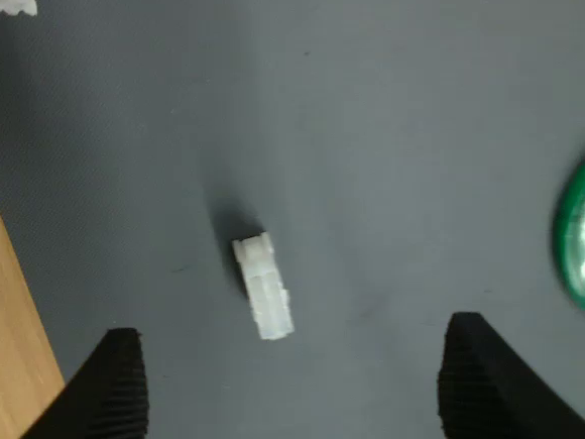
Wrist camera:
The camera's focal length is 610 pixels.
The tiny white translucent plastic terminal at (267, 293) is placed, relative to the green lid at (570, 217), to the left in this shot.
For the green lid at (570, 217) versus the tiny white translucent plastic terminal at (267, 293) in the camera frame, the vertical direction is up.
